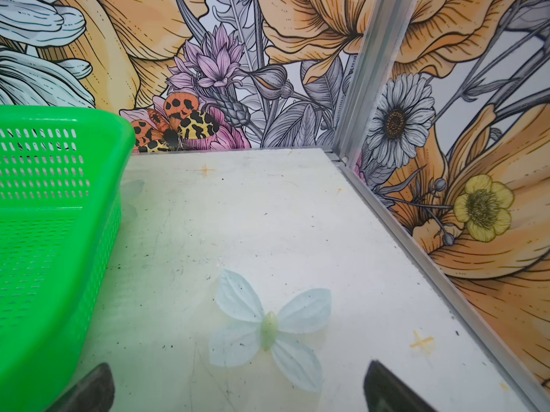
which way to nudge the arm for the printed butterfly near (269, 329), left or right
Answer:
right
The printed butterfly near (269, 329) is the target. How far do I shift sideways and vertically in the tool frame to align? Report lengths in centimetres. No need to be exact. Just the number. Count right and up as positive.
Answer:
3, -7
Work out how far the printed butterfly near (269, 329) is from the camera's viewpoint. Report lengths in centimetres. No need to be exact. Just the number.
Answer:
20
